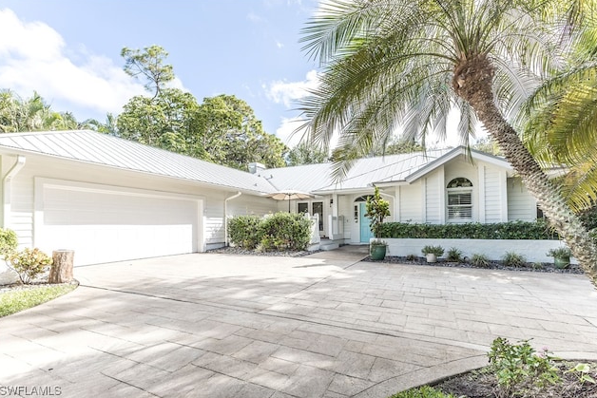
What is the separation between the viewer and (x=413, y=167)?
12.8m

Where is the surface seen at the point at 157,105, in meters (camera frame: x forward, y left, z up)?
(22.37, 11.13, 7.35)

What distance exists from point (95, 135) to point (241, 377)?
10.5m

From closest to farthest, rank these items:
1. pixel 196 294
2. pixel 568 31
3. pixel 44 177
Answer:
pixel 568 31 < pixel 196 294 < pixel 44 177

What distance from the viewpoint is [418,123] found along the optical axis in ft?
20.1

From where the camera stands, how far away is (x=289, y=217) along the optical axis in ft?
38.7

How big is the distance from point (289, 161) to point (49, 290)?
28.2 metres

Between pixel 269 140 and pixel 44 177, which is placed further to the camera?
pixel 269 140

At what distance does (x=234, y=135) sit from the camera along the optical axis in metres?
25.6

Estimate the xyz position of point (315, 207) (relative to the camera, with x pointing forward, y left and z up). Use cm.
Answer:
(1604, -94, -48)

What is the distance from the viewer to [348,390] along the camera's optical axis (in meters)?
2.43

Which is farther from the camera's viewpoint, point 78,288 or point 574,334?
point 78,288

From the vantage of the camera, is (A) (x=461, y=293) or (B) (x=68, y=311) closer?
(B) (x=68, y=311)

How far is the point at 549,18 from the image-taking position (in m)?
3.53

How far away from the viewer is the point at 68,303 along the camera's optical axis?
196 inches

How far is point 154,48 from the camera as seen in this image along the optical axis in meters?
23.6

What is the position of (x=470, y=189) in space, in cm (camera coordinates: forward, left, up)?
(1083, -658, 36)

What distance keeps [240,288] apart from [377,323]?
314 cm

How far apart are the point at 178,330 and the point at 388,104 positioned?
4.72m

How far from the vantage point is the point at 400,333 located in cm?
364

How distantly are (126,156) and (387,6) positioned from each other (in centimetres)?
912

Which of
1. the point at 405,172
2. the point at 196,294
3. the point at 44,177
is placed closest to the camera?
the point at 196,294

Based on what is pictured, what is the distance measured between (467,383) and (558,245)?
879 cm
